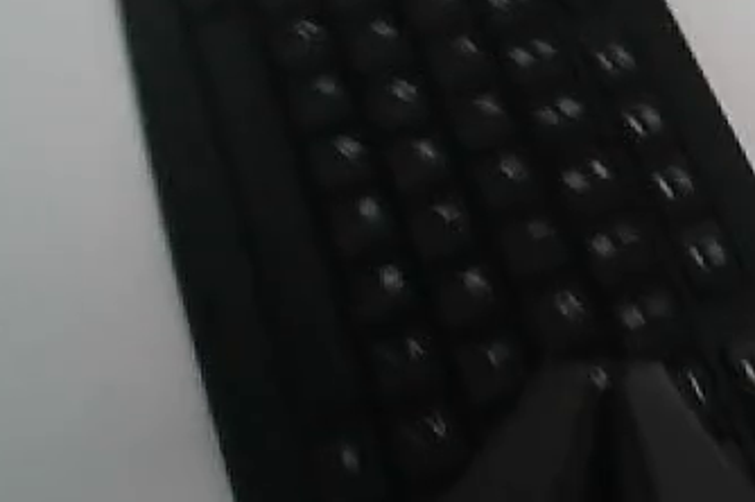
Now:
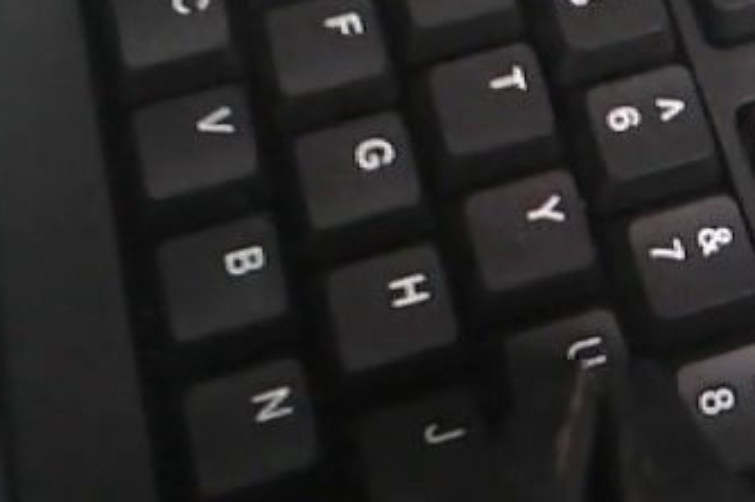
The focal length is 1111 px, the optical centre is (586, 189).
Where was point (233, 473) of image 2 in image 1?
[349, 241]
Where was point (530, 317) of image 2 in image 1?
[484, 159]
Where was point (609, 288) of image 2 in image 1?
[522, 142]
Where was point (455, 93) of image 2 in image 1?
[440, 59]
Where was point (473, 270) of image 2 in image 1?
[454, 140]
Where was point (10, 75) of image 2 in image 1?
[224, 77]
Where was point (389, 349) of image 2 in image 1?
[417, 180]
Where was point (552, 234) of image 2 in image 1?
[492, 119]
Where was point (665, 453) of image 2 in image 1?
on the gripper
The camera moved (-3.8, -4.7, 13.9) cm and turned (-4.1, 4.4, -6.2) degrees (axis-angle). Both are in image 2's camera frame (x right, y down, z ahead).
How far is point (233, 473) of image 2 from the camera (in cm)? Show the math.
Same point in image 1: (349, 241)
Lens distortion: small
Without the rotation = (349, 241) rotated by (4.1, -4.4, 6.2) degrees = (258, 131)
Parallax in y = 131 - 473 = -342 px
Pixels from centre = 131 - 189 = -58 px
Depth = (focal length * move down - pixels from centre * move ahead) / parallax = (1111 * (-4.7) - (-58) * 13.9) / (-342) = (-5221.7 - (-806.2)) / (-342) = -4415.5 / (-342) = 12.9 cm
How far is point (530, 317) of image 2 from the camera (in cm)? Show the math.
Same point in image 1: (484, 159)
Lens distortion: small
Without the rotation = (484, 159) rotated by (4.1, -4.4, 6.2) degrees = (405, 63)
Parallax in y = 63 - 317 = -254 px
Pixels from centre = 63 - 189 = -126 px
Depth = (focal length * move down - pixels from centre * move ahead) / parallax = (1111 * (-4.7) - (-126) * 13.9) / (-254) = (-5221.7 - (-1751.4)) / (-254) = -3470.3 / (-254) = 13.7 cm
